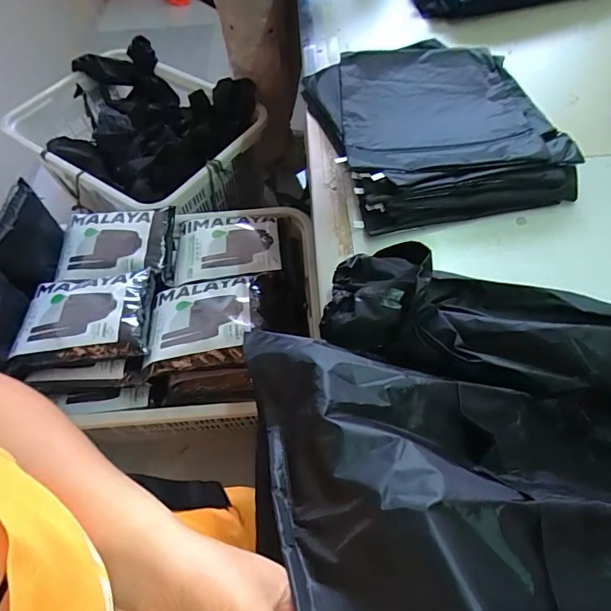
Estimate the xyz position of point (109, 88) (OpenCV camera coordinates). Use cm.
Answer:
(-75.3, -83.4, 161.2)

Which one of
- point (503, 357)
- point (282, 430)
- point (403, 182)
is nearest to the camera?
point (282, 430)

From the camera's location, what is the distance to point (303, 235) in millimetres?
1152

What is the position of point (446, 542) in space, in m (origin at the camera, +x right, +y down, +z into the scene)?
(0.085, 0.142, 0.252)

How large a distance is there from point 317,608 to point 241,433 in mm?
916

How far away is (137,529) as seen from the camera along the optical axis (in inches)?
9.80

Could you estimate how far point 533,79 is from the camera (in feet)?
2.476

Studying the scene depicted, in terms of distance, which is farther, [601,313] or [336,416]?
[601,313]

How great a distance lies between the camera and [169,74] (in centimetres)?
147.4

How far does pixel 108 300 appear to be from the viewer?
0.944 meters

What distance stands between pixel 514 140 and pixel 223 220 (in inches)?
29.70

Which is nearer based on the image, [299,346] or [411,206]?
[299,346]

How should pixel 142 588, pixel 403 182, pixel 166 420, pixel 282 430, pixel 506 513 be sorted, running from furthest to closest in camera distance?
1. pixel 166 420
2. pixel 403 182
3. pixel 282 430
4. pixel 506 513
5. pixel 142 588

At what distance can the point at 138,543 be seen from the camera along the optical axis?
0.805 ft

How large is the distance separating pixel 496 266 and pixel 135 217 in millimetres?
900

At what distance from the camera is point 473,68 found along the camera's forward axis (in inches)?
29.38

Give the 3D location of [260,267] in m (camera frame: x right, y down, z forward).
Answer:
(-0.111, -0.093, 1.023)

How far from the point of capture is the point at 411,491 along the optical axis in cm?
27.2

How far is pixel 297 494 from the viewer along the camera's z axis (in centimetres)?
31.5

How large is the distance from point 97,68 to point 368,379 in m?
1.716

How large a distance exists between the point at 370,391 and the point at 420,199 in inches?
12.97

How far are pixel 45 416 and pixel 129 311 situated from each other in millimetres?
666
